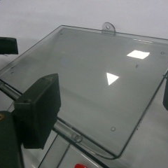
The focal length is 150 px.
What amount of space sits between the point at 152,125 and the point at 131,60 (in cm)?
7.3

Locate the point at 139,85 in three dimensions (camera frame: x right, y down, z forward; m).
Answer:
(0.055, 0.002, 0.145)

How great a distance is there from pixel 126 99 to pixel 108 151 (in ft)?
0.166

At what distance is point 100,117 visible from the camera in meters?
0.151

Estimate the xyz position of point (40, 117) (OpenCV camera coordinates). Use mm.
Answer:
(-21, 16, 75)

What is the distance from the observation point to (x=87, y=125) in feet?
0.504

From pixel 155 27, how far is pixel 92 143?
0.466ft

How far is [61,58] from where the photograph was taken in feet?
0.720

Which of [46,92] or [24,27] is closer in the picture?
[46,92]

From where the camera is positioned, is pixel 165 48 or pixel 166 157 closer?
pixel 166 157

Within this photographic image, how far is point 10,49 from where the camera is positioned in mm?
206

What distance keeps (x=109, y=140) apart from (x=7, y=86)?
12.2 centimetres

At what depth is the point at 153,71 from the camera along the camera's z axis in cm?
14.4

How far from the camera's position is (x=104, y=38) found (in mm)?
196

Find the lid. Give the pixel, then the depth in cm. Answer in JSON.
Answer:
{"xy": [93, 80], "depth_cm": 17.6}

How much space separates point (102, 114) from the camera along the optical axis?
0.497ft

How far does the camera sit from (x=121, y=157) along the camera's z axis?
12.6cm

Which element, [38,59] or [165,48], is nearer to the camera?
[165,48]
